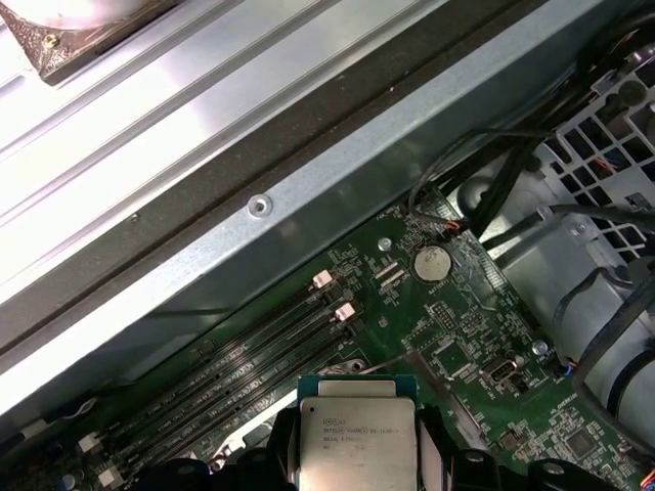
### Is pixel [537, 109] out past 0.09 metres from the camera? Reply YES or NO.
YES

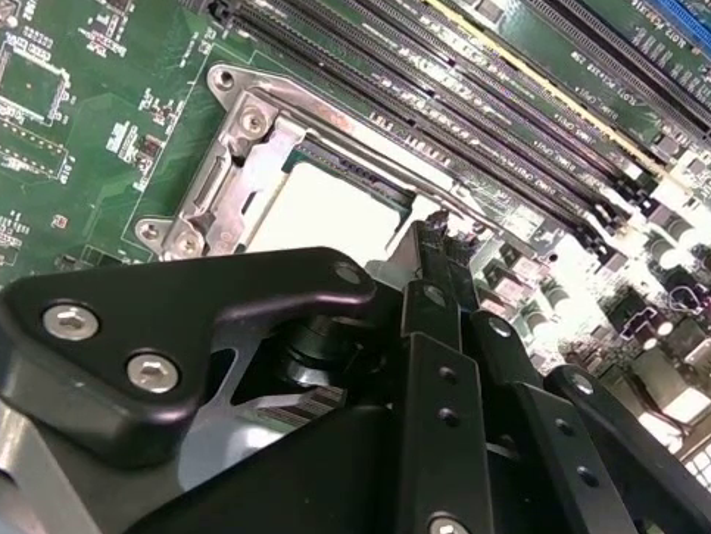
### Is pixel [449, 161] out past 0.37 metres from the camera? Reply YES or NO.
NO

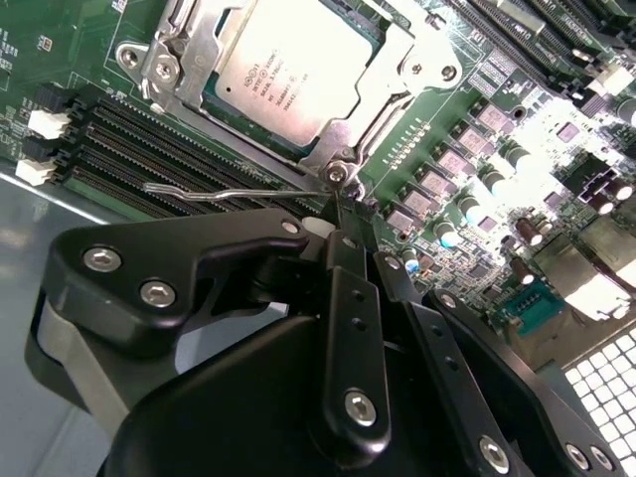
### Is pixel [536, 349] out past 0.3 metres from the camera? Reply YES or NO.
NO

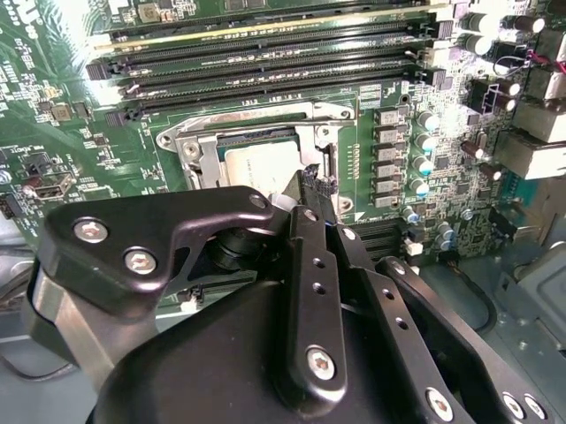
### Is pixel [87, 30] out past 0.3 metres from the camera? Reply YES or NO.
NO

